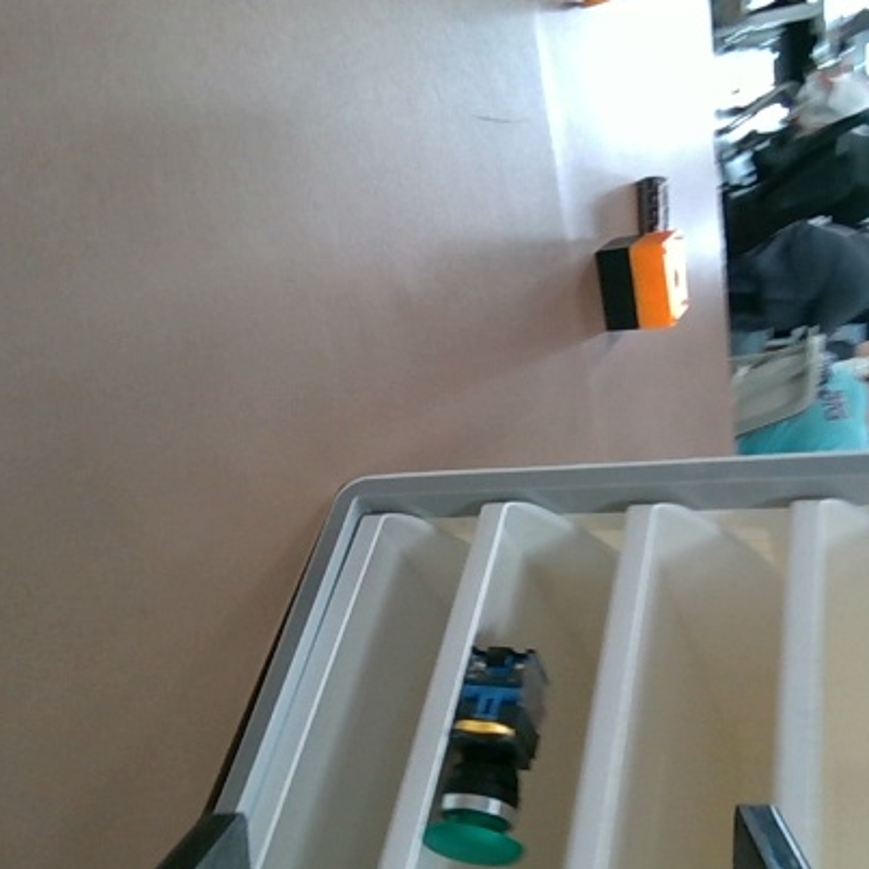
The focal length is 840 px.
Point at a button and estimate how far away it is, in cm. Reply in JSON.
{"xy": [486, 760], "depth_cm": 31.4}
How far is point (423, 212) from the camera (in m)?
0.485
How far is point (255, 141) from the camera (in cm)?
35.1
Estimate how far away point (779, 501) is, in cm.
34.3
